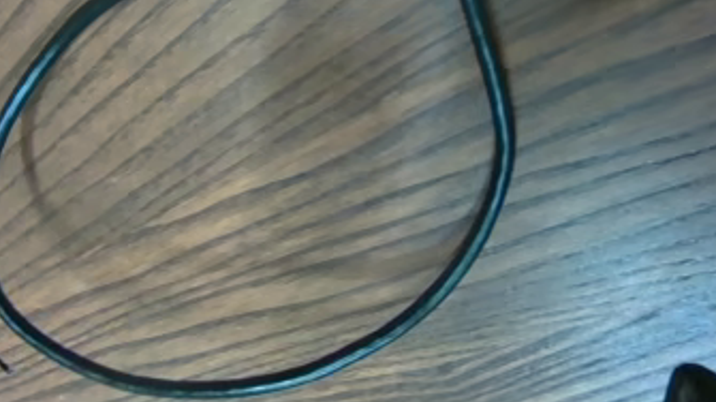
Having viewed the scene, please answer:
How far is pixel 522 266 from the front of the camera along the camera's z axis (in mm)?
174

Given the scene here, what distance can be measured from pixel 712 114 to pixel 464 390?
0.325 ft

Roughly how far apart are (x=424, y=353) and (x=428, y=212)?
4.5 centimetres

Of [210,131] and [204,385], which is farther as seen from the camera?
[204,385]

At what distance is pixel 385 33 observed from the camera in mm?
155

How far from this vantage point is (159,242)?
20.7 centimetres

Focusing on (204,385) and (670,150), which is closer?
(670,150)

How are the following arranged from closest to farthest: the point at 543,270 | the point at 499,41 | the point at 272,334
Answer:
the point at 499,41, the point at 543,270, the point at 272,334

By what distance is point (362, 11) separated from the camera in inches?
6.07

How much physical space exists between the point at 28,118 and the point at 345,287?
0.106m

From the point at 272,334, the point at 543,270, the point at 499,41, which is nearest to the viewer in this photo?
the point at 499,41

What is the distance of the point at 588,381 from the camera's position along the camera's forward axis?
0.184 m

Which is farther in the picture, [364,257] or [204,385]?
[204,385]

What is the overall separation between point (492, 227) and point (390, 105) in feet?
0.127

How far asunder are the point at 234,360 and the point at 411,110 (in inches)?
4.16

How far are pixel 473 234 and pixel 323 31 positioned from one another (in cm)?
6.1

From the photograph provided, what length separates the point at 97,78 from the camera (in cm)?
18.5

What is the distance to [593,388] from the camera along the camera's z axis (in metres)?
0.185

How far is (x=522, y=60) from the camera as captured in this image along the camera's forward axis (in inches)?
5.87

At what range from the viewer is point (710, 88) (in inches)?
5.54

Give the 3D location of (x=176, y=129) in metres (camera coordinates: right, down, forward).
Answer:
(-0.049, -0.019, 0.185)

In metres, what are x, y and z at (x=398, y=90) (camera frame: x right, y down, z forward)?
(0.009, -0.026, 0.161)

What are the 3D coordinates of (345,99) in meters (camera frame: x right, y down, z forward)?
(-0.003, -0.025, 0.166)
